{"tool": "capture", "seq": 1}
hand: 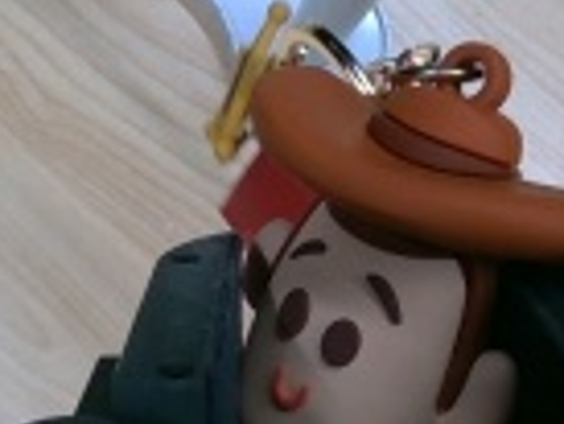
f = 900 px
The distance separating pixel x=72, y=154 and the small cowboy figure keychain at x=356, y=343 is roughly twenty-five centimetres.
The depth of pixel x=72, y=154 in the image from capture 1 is thirty-three centimetres.
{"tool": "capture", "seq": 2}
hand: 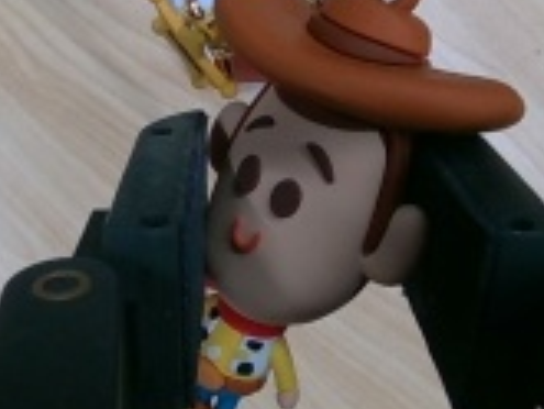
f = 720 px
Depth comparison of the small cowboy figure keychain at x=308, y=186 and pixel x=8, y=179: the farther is pixel x=8, y=179.
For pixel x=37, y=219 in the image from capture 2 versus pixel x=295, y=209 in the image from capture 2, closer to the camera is pixel x=295, y=209 in the image from capture 2.
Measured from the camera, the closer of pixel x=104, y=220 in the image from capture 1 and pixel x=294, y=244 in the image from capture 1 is pixel x=294, y=244 in the image from capture 1.
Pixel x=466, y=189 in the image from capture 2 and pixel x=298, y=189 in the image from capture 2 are two centimetres apart.
